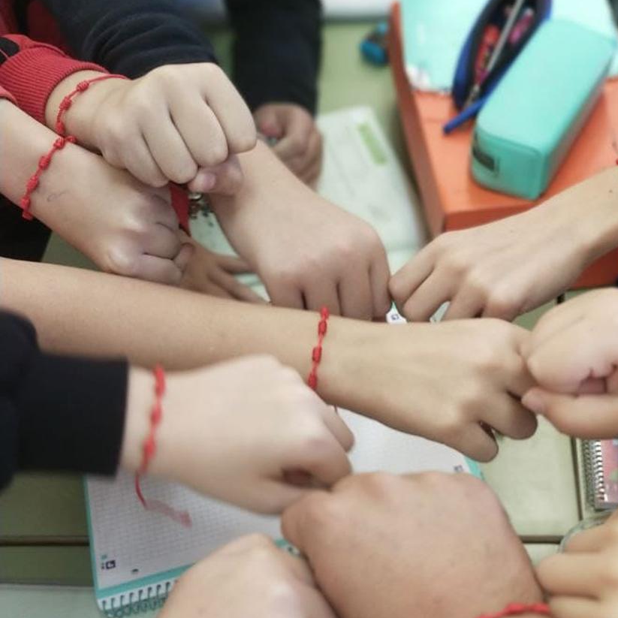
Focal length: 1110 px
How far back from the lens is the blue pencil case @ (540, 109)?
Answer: 0.747 meters
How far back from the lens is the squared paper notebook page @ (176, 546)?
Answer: 0.631 meters
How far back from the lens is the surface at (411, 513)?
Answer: 0.520 meters
